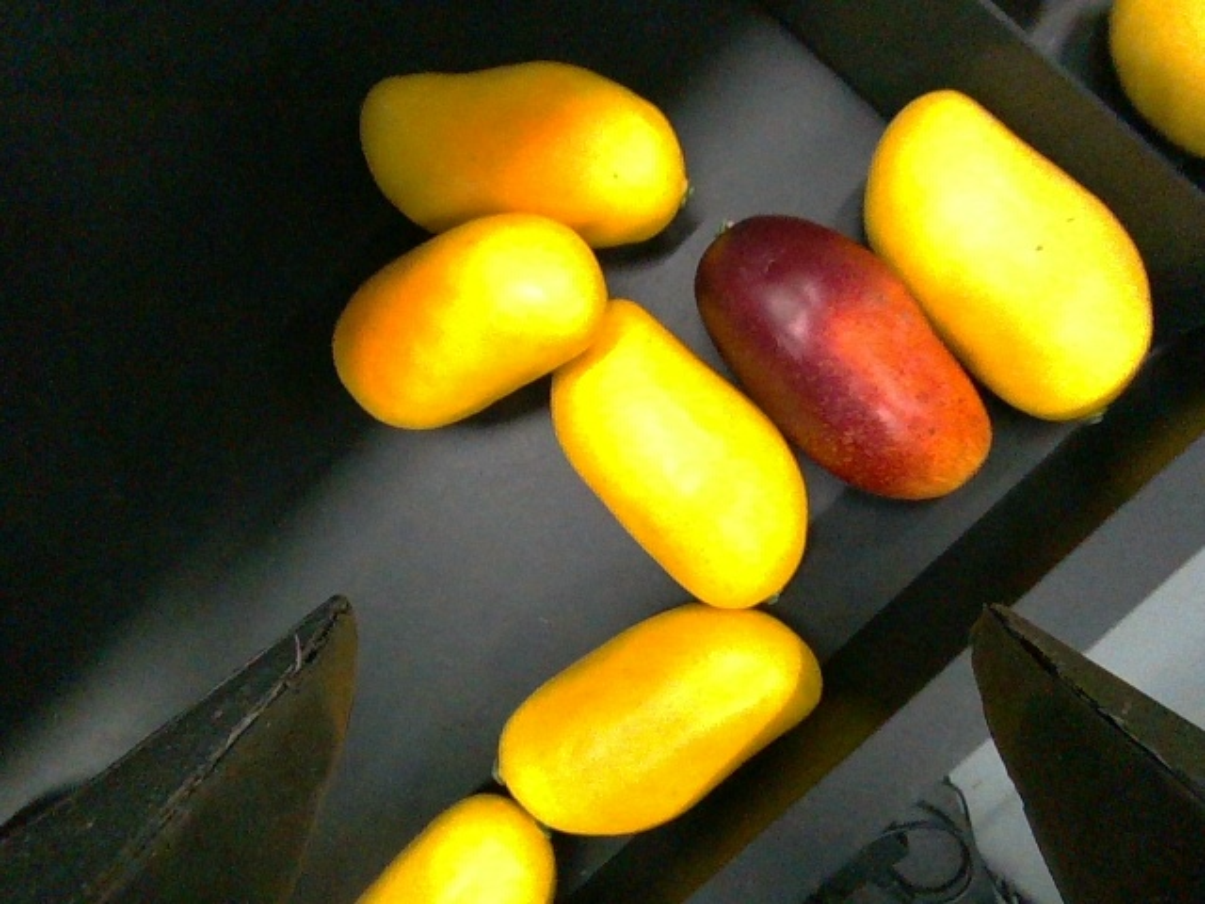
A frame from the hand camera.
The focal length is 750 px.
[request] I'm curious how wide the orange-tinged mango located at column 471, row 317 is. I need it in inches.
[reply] 2.2 inches
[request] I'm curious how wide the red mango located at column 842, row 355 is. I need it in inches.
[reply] 2.3 inches
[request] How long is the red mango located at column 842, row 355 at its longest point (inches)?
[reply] 4.4 inches
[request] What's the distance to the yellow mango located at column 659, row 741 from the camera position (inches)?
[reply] 9.6 inches
